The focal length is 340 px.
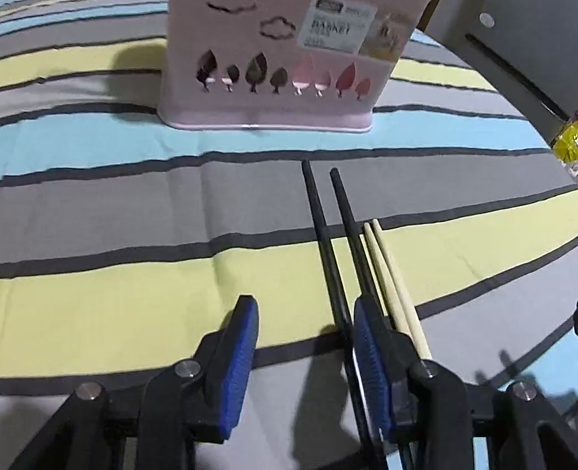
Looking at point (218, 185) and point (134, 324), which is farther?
point (218, 185)

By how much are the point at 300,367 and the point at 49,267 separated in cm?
11.3

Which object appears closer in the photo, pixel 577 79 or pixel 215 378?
pixel 215 378

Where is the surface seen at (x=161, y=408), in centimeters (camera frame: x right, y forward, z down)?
(-2.9, 6.5, 3.9)

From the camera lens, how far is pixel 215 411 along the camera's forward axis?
2.74 inches

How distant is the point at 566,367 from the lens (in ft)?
0.49

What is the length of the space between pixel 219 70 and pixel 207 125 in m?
0.03

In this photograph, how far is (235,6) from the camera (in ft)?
0.44

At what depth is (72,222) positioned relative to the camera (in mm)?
132

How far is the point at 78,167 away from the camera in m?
0.15

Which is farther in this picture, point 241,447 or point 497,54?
point 497,54

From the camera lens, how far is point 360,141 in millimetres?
211

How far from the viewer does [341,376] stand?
0.13 meters

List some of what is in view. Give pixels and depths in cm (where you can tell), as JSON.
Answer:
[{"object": "grey fridge", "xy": [567, 5]}, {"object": "pink utensil basket", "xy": [287, 38], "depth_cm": 15.4}]

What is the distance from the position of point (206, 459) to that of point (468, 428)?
0.09 meters

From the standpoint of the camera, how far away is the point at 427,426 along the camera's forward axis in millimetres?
59

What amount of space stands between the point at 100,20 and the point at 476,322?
15.23 inches

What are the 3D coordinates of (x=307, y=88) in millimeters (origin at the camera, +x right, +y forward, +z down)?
(11, 186, -86)
